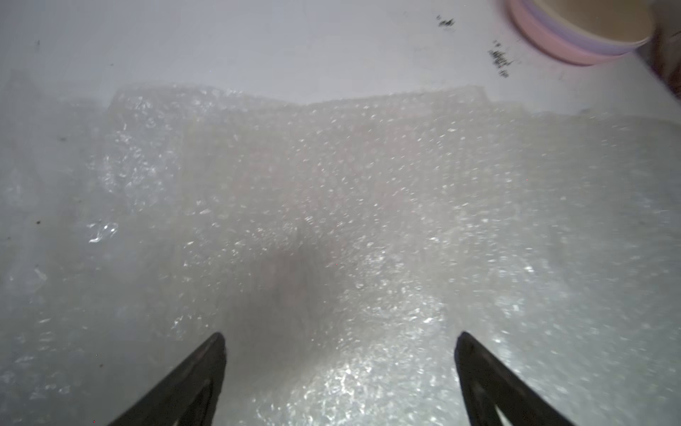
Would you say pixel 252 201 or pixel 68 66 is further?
pixel 68 66

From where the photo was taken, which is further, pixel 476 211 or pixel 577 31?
pixel 577 31

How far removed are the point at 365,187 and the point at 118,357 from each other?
8.39 inches

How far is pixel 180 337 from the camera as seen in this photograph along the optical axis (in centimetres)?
16.4

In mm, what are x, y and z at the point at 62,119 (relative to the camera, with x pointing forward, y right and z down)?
(208, -242, -73)

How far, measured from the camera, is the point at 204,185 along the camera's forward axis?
203 millimetres

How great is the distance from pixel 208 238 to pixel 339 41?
26.6 centimetres

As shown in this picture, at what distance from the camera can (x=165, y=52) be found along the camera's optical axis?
25.2 centimetres

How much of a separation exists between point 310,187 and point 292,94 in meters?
0.106

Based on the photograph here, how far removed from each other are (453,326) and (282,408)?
0.453 ft

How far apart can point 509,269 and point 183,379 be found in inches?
9.80

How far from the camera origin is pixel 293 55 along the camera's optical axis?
27.7 cm

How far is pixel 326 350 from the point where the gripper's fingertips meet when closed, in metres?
0.092

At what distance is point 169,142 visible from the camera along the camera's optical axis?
0.214 meters

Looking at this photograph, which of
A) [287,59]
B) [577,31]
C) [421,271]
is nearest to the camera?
[421,271]

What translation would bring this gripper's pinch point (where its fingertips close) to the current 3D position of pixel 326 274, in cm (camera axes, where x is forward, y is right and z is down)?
(9.7, -1.0, -0.1)

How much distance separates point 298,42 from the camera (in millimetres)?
287

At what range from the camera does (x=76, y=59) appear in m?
0.233

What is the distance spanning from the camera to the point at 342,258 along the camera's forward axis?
0.651 ft

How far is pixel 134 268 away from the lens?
0.571 feet

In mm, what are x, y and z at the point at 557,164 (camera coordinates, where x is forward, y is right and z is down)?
(276, 253, -47)

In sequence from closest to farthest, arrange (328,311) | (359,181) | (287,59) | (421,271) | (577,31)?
1. (328,311)
2. (421,271)
3. (359,181)
4. (287,59)
5. (577,31)

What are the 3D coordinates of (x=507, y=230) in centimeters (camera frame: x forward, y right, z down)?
(23.2, 16.4, 2.1)

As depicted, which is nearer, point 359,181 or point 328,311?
point 328,311

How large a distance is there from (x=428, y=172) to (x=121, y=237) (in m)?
0.269

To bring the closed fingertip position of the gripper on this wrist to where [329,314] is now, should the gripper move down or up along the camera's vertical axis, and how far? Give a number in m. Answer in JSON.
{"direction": "down", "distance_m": 0.026}

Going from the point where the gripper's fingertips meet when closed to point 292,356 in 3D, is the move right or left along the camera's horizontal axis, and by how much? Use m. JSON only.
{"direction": "left", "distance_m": 0.033}
